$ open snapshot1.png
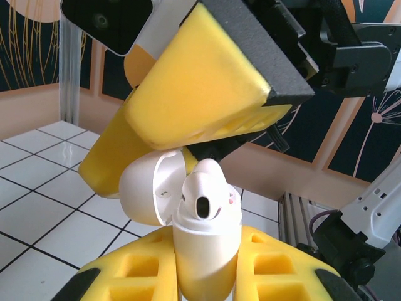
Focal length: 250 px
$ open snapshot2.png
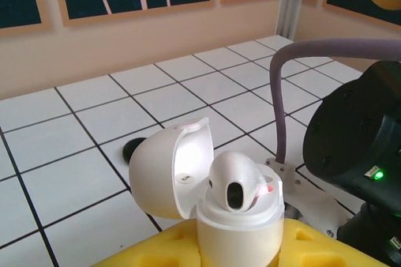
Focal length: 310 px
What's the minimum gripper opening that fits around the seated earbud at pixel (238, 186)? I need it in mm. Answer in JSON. {"answer_mm": 13}
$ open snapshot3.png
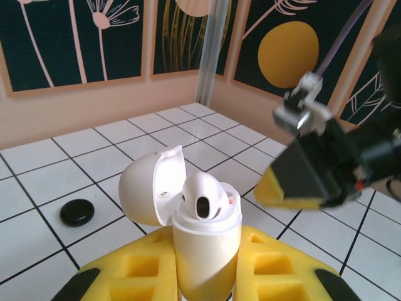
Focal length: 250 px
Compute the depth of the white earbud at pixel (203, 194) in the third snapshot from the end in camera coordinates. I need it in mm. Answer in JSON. {"answer_mm": 68}
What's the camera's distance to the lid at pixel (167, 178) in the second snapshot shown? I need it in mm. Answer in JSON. {"answer_mm": 70}
